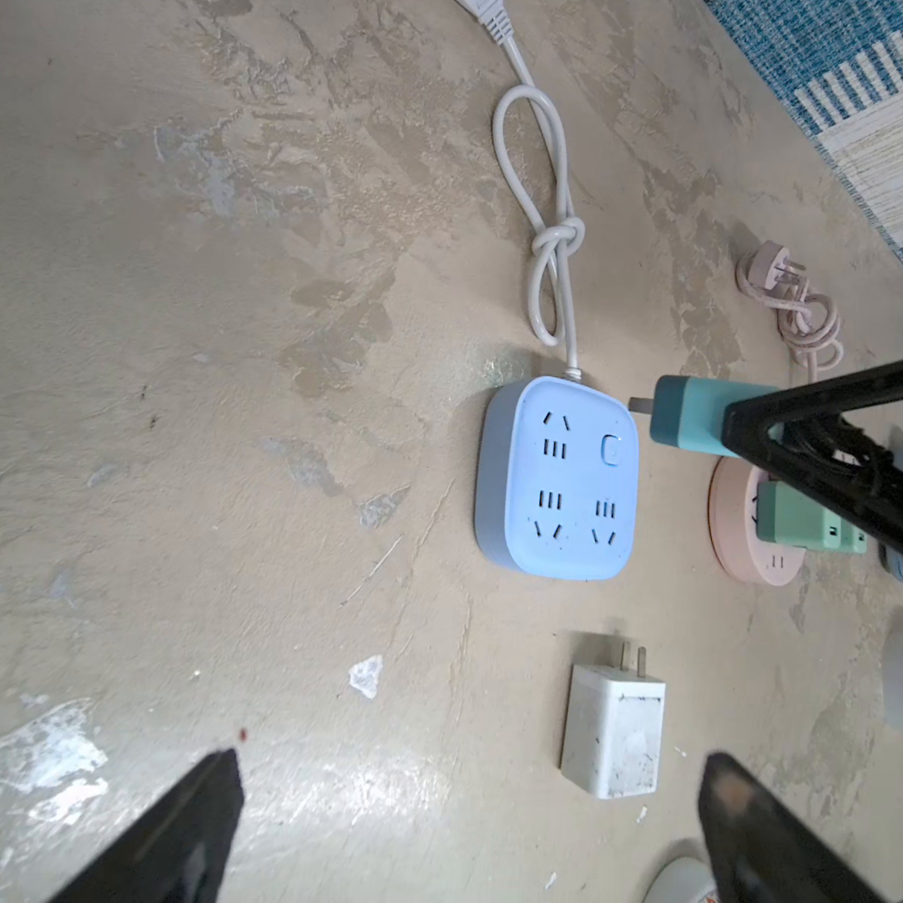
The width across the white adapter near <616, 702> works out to 6 centimeters.
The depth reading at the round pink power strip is 38 centimeters.
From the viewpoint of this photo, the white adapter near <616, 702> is 28 centimeters away.
